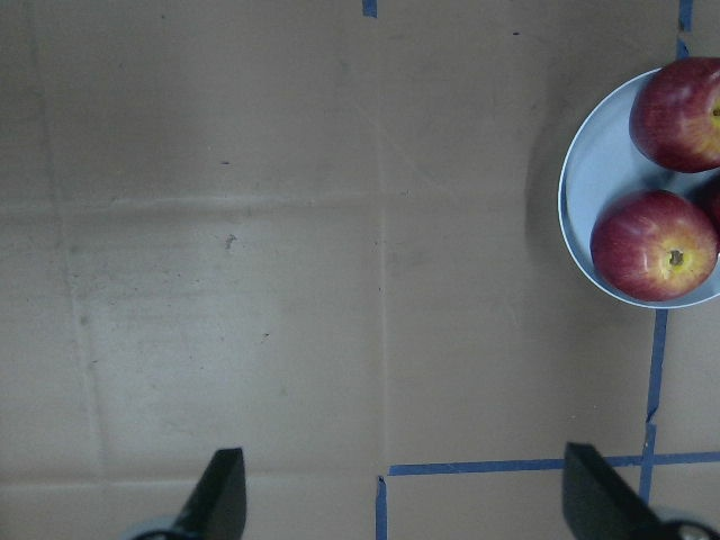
Prompt: Relative to where the hand is now, is the apple at pixel 654,241 left or right? Tell me briefly.
Response: Right for the apple at pixel 654,241.

Prompt: How far should I advance the hand so its fingertips are level with the apple at pixel 654,241? Tell me briefly.
Response: Roughly 204 mm ahead of the tips.

Prompt: Where is the apple at pixel 654,241 vertically relative to where my hand is pointing, in the wrist camera image? Tell me briefly.
Response: I'd say 58 mm up.

